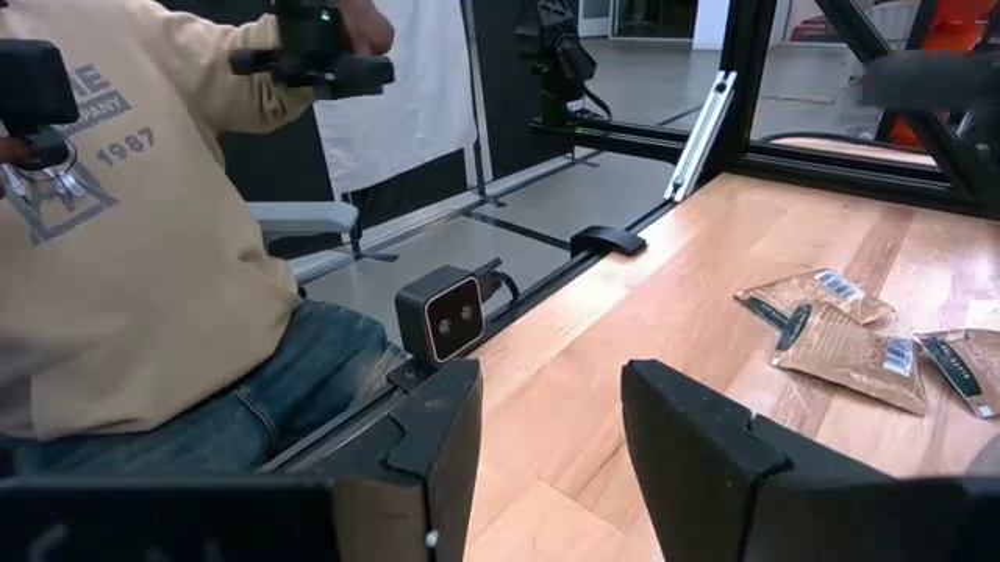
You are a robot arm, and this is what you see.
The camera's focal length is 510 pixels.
(1) Which side edge of the image, right or left, would the brown tea sachet near [863, 359] reach if pushed sideways along the longest route out?
Solution: left
(2) Which side of the image, left or right, is nearer to the brown tea sachet near [863, 359]?
Solution: right
(3) If the barcode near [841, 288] is the target, which direction of camera turn would worsen the aim, left or right?
Solution: left
